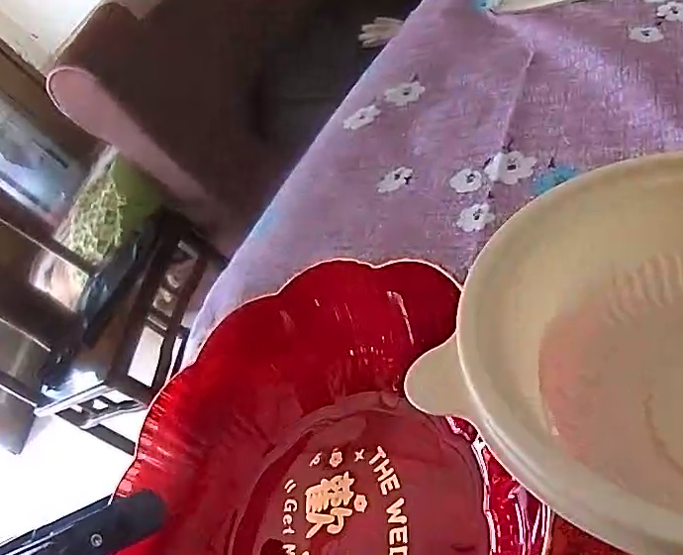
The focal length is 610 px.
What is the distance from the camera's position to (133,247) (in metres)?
1.36

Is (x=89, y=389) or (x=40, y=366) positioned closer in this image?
(x=89, y=389)

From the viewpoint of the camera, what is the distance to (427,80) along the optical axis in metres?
0.39

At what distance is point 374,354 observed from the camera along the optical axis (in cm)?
24.0

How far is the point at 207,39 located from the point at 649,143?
1.19 metres

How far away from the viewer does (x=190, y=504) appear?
25.1 cm

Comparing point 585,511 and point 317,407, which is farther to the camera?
point 317,407

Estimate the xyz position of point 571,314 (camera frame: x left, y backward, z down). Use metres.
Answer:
(-0.063, -0.160, 0.009)

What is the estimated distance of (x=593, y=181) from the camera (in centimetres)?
16.6

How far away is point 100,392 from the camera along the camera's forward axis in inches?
47.43

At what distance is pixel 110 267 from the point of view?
1408mm

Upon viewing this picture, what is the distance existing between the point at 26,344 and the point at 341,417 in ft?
4.68

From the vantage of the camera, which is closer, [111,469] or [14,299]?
[14,299]

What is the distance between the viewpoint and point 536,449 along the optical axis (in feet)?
0.34

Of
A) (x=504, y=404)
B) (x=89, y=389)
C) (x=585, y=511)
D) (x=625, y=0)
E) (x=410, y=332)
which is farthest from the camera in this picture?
(x=89, y=389)

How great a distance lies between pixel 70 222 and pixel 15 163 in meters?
1.27

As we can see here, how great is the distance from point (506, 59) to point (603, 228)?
8.91 inches

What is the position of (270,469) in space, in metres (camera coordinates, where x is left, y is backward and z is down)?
(0.033, -0.257, 0.081)

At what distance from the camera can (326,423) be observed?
0.830ft

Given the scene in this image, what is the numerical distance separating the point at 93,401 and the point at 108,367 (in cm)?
19.2

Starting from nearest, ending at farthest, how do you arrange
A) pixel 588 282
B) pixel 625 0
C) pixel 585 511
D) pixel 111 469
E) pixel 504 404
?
pixel 585 511 < pixel 504 404 < pixel 588 282 < pixel 625 0 < pixel 111 469

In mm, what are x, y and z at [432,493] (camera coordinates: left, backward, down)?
(-31, -206, 77)

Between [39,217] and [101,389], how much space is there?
2.15 metres
